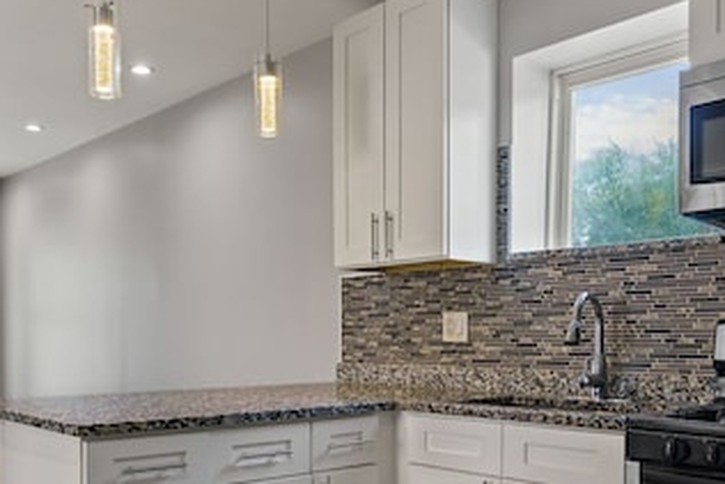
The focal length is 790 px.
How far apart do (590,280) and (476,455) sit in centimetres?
76

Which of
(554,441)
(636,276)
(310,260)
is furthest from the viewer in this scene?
(310,260)

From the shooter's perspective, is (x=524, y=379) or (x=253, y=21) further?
(x=253, y=21)

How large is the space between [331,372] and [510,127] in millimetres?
1364

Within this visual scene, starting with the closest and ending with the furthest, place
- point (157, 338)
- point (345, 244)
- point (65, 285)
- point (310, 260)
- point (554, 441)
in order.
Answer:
point (554, 441) < point (345, 244) < point (310, 260) < point (157, 338) < point (65, 285)

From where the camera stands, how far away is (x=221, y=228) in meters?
4.50

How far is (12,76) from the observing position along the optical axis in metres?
4.36

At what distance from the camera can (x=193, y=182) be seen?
4745 millimetres

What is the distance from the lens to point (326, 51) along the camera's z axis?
3896mm

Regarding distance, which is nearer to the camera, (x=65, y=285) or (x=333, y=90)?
(x=333, y=90)

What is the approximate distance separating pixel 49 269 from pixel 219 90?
8.63 feet

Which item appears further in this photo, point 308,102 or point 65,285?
point 65,285

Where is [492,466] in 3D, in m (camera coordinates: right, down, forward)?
(0.38, 0.68, 2.37)

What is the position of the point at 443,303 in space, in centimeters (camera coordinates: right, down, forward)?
(32, 25, 322)

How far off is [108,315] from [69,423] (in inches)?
147

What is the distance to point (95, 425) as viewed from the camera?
1863 mm

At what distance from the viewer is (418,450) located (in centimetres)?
258

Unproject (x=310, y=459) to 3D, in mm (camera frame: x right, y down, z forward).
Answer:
(-161, 677, 2399)

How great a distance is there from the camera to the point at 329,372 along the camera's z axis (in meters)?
3.68

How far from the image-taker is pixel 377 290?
11.5 feet

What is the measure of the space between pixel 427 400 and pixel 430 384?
0.57 metres

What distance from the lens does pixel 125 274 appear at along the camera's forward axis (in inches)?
210

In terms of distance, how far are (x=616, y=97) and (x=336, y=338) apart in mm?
1531
